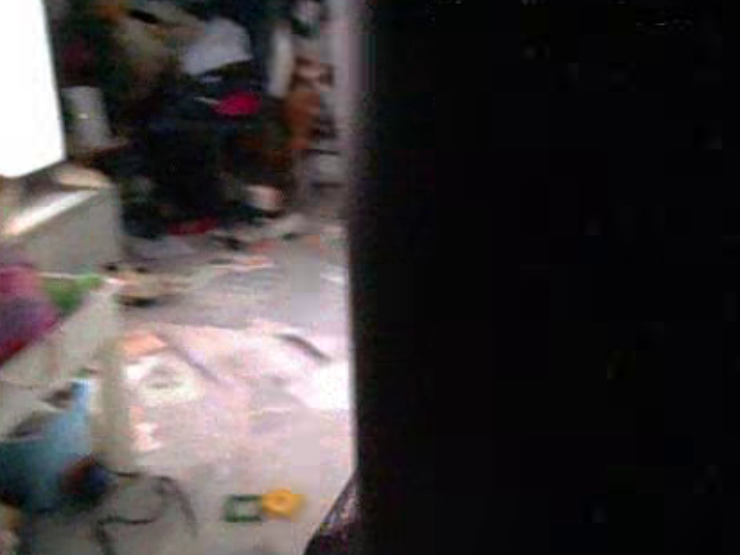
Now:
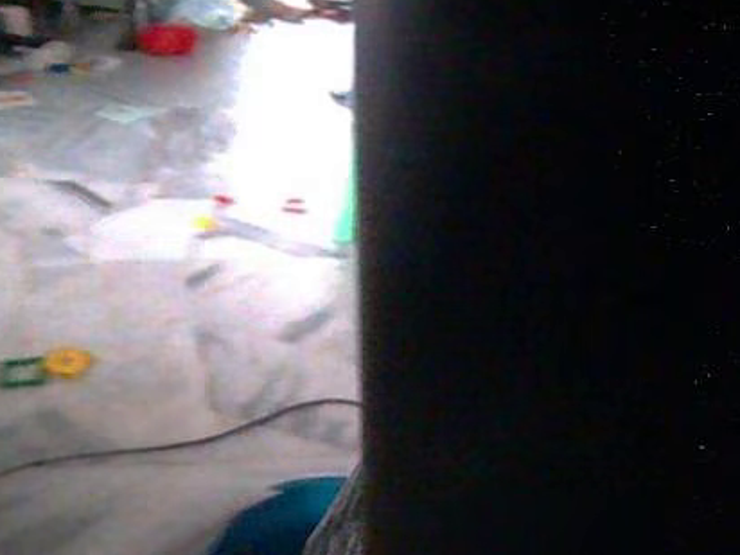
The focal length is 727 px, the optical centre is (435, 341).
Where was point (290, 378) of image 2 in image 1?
hidden
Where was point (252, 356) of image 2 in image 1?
hidden
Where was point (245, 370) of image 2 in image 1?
hidden
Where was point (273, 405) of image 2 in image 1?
out of view
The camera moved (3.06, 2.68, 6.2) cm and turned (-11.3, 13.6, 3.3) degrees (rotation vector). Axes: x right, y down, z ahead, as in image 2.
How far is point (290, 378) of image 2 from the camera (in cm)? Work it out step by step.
Match in image 1: hidden, so can't triangulate
Depth by eye ≈ 124.6 cm
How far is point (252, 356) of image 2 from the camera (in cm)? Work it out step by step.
Match in image 1: hidden, so can't triangulate
Depth by eye ≈ 127.6 cm
